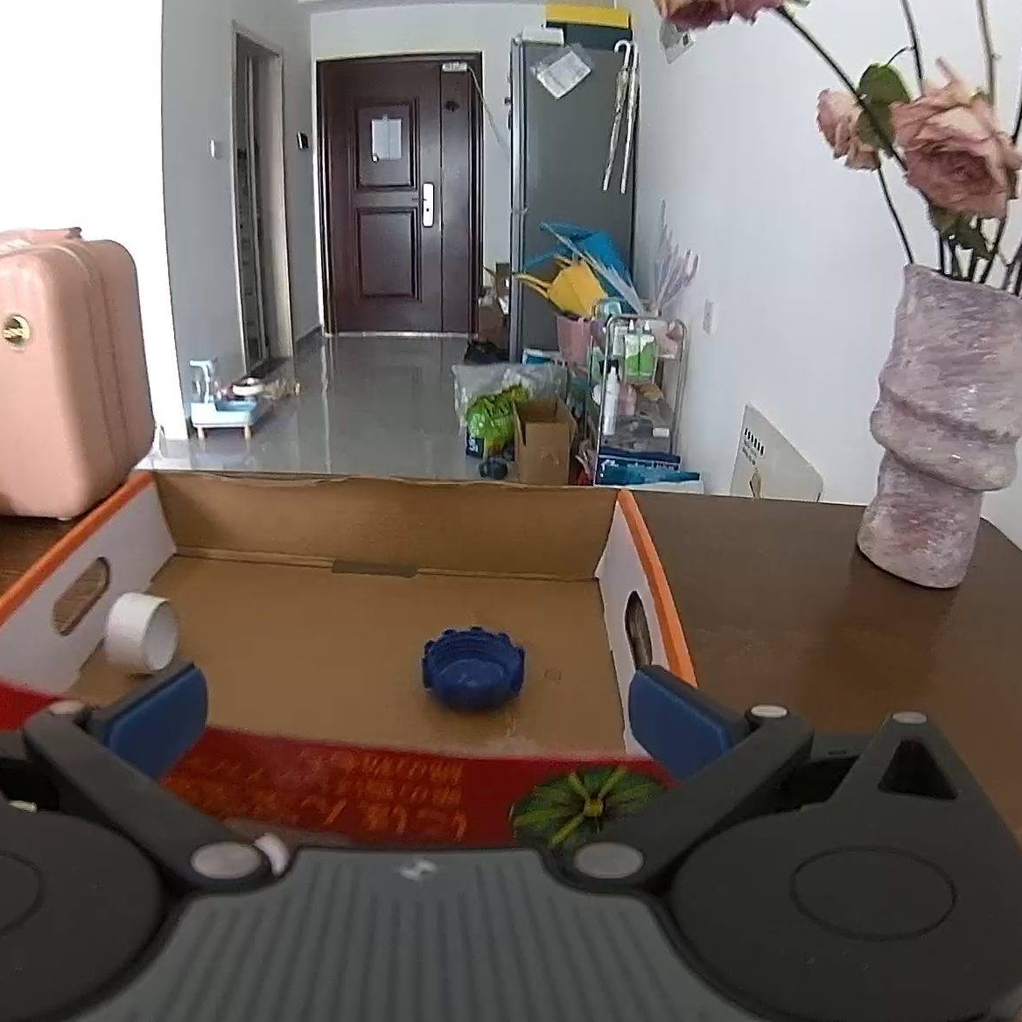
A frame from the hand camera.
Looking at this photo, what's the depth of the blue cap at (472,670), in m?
Relative to the camera, the blue cap at (472,670) sits at a depth of 0.327 metres.
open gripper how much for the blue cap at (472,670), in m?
The estimated width of the blue cap at (472,670) is 0.054 metres.
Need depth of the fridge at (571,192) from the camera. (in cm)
In camera coordinates, the fridge at (571,192) has a depth of 259.2 centimetres.
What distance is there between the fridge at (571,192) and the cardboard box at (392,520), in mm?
The fridge at (571,192) and the cardboard box at (392,520) are 2693 millimetres apart.
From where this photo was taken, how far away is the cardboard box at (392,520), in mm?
The camera sees the cardboard box at (392,520) at a depth of 432 millimetres.
